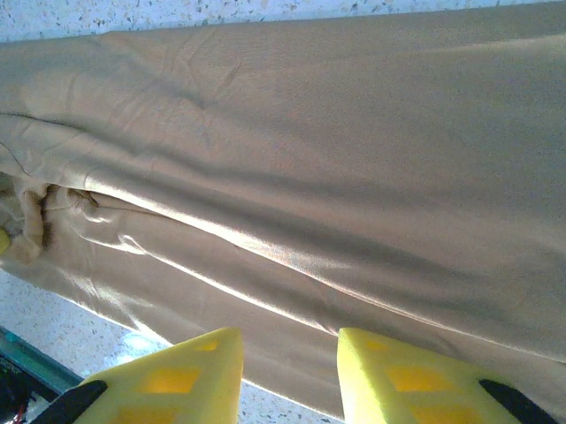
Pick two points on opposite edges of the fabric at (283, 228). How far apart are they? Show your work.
Physical size ≈ 20.9 cm
Edge pixels: (283, 22), (283, 395)
Size in pixels = 395 - 22 = 373 px
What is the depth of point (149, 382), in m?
0.069
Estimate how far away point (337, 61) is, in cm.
14.6
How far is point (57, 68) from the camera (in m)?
0.231
